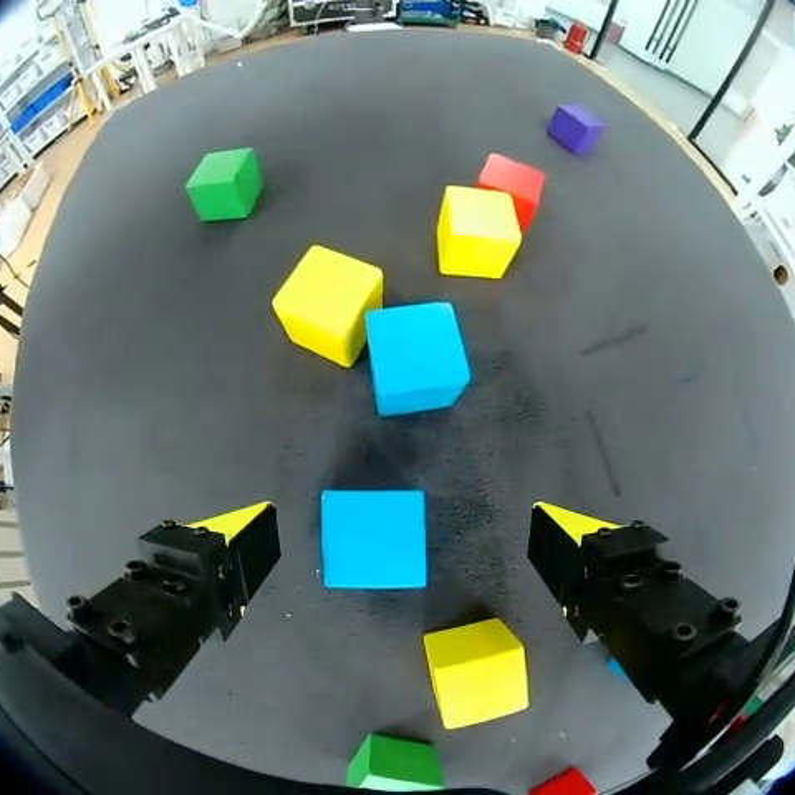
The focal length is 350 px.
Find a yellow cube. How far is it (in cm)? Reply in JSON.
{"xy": [330, 290], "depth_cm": 11.4}
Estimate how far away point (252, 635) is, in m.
0.102
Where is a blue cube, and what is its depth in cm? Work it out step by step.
Location: (418, 360)
Edges: (371, 364), (463, 351)
Size in pixels = sqrt((463 - 371)^2 + (364 - 351)^2) = 93 px
Physical size: about 2.9 cm
Depth = focal length * physical size / size in pixels = 350 * 2.9 / 93 = 10.9 cm
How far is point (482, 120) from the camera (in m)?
0.205
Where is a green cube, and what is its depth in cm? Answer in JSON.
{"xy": [224, 186], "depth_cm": 13.4}
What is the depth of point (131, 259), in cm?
14.6
